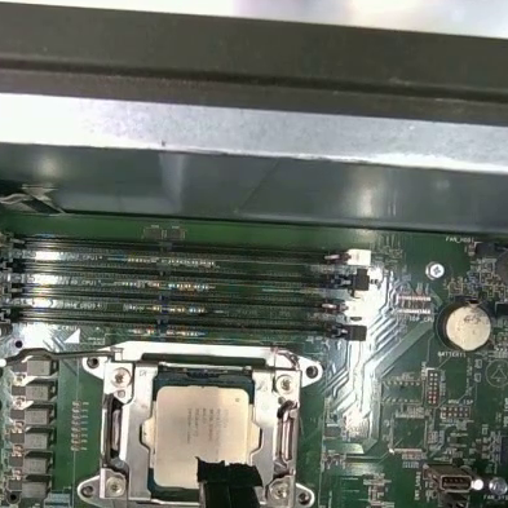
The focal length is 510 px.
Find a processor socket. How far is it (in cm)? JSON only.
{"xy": [181, 402], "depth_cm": 21.5}
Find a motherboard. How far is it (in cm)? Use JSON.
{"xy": [47, 367], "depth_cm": 21.5}
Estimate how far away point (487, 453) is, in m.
0.23
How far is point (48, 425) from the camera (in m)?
0.22
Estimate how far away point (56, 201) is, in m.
0.21
